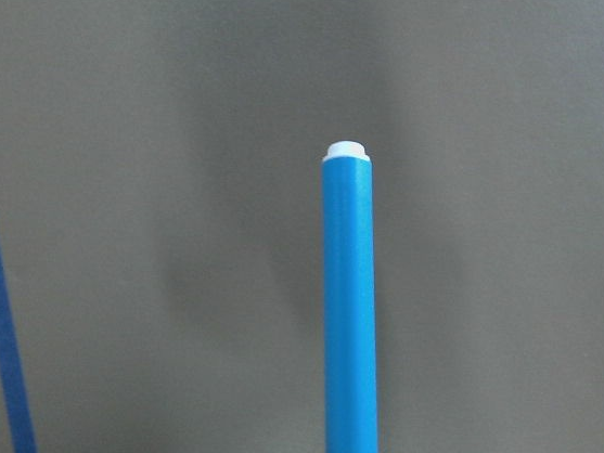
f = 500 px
From where the picture was taken, the blue pen near (350,306) is about 140 mm away.
From where the picture was taken, pixel (277,142) is about 242 mm away.
From where the picture was taken, pixel (232,340) is about 243 mm away.
From where the picture was taken, pixel (150,351) is about 241 mm away.
From where the picture was taken, pixel (121,164) is about 237 mm away.
From where the picture was taken, pixel (350,432) is about 137 mm away.
The vector from pixel (382,376) to the blue pen near (350,306) has a length of 123 mm.
